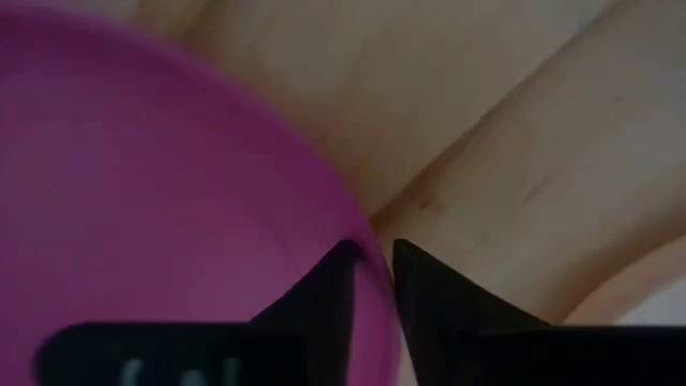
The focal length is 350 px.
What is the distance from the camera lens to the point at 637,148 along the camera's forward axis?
102mm

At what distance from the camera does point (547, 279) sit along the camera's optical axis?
0.12 metres

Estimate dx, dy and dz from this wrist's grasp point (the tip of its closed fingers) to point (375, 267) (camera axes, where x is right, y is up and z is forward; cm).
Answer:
(0.0, -0.5, 0.6)

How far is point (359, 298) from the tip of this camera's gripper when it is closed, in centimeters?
2.1

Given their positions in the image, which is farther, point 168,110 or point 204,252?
point 204,252

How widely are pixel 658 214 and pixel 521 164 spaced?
5.0 cm

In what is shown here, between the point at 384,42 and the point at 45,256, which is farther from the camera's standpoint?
the point at 45,256

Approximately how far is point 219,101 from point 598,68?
10.5 centimetres

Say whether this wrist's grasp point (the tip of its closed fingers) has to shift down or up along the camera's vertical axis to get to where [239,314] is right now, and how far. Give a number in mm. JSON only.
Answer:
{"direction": "down", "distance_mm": 25}

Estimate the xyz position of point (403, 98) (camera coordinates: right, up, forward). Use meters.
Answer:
(0.016, 0.027, 0.097)

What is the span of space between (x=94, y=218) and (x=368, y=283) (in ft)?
0.31

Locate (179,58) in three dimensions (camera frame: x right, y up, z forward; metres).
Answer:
(-0.044, 0.037, 0.092)

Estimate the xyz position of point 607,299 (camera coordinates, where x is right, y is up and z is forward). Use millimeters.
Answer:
(95, -37, 124)

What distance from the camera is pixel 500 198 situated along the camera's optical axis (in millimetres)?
109

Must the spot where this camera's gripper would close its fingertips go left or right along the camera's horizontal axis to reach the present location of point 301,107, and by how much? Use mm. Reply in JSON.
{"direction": "left", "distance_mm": 23}

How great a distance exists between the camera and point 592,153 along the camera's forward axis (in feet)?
0.34

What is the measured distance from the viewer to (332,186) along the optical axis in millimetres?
106

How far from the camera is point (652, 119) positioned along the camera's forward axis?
3.88 inches

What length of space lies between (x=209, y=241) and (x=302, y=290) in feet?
0.20

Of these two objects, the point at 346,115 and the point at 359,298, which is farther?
the point at 359,298

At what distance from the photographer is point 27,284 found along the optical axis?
0.12m

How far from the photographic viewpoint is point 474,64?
94 mm

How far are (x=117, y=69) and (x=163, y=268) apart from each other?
0.07m

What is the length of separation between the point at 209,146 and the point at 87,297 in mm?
79

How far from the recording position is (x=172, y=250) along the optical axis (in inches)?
4.72
